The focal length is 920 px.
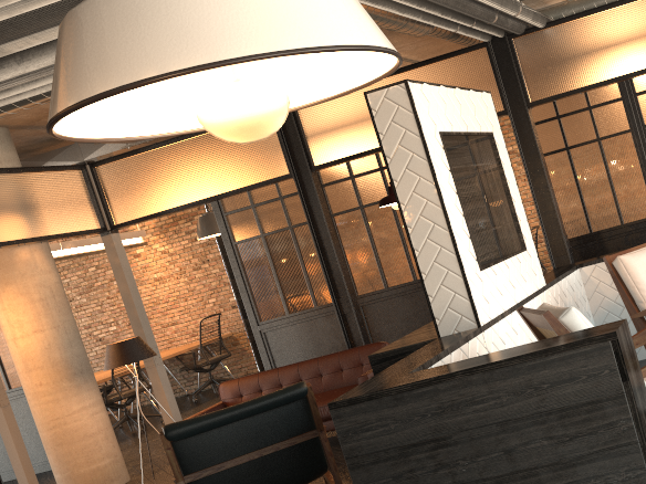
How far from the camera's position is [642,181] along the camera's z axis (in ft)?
26.7

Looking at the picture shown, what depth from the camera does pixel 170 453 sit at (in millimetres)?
5040

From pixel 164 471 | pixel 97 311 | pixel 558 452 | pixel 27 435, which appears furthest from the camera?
pixel 97 311

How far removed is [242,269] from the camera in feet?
33.1

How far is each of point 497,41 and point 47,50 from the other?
3429mm

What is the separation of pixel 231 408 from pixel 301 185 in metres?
3.69

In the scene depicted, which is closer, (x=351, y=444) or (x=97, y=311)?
(x=351, y=444)

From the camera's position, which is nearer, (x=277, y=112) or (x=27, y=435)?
(x=277, y=112)

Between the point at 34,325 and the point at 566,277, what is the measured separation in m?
4.50

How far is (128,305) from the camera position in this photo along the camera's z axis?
30.7 ft

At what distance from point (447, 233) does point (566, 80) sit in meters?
3.17

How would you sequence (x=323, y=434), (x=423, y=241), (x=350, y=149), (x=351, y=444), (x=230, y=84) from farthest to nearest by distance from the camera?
(x=350, y=149) > (x=323, y=434) > (x=423, y=241) > (x=351, y=444) > (x=230, y=84)

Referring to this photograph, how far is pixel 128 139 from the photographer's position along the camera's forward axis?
4.04 ft

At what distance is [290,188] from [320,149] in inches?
55.9

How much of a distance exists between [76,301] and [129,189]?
6912mm

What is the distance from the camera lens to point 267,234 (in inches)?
391

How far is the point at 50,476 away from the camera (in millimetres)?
10879

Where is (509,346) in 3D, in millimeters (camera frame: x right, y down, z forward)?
(959, 566, 4994)

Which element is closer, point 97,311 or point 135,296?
point 135,296

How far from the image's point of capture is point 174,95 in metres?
1.26

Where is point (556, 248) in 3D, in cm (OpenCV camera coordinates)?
(184, 4, 752)

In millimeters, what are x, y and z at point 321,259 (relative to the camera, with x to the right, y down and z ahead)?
(1, 148, 8483)

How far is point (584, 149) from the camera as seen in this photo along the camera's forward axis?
8.36 metres
